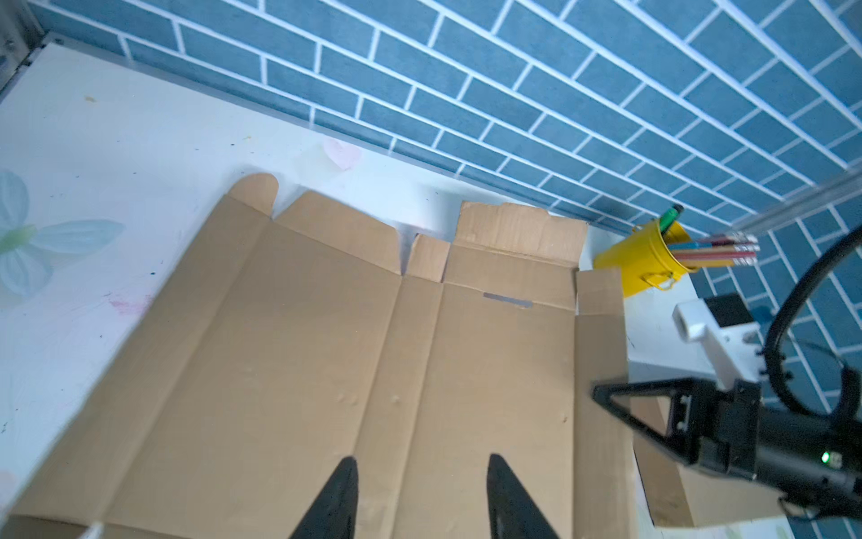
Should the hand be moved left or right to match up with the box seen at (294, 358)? Left.
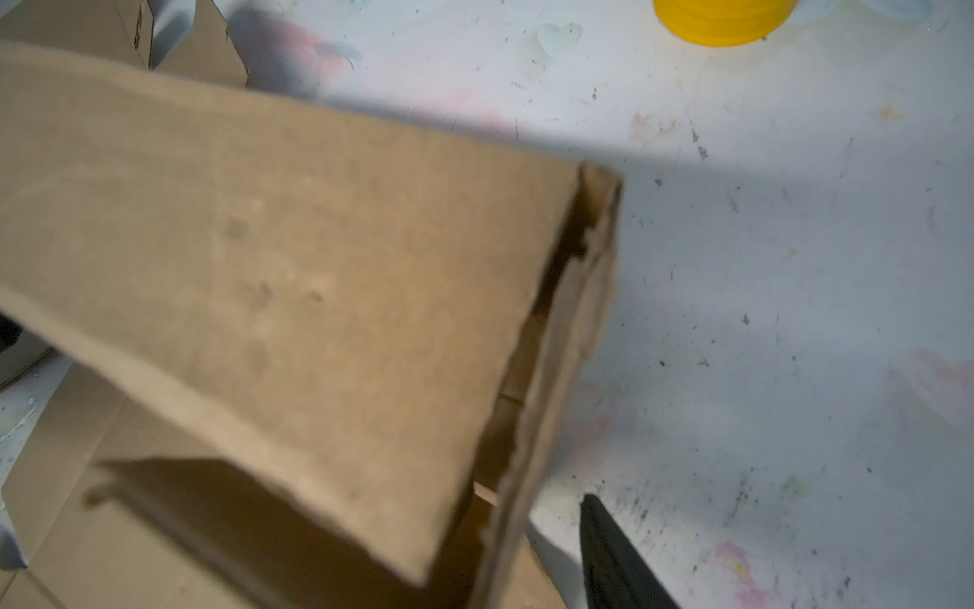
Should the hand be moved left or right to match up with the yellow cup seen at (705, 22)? Right.
